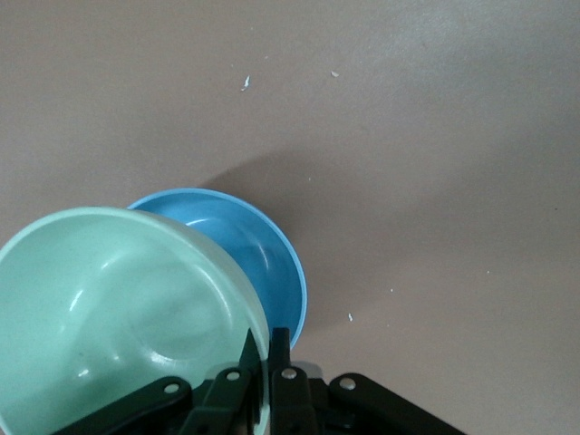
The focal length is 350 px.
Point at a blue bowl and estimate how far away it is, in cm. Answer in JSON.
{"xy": [232, 222], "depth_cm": 23.9}
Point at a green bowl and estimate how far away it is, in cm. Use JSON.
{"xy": [120, 299], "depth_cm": 18.7}
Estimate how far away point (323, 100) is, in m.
0.231
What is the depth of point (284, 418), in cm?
8.8
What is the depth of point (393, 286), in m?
0.260
